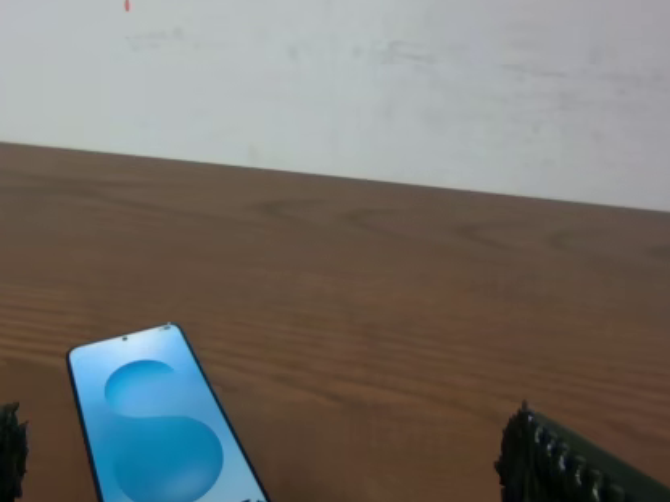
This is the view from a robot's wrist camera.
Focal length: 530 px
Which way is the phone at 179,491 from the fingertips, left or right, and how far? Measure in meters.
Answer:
Should be 0.04 m to the left.
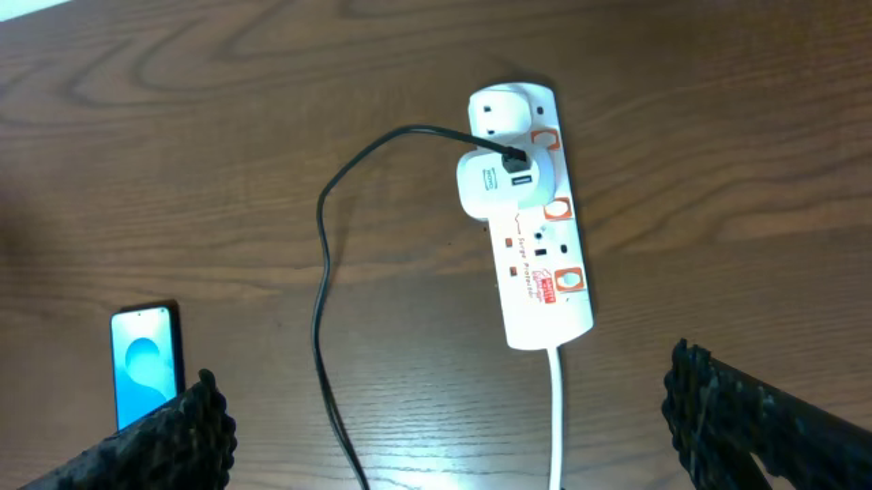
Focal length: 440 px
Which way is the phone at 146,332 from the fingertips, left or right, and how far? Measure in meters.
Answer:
Should be 0.28 m to the left.
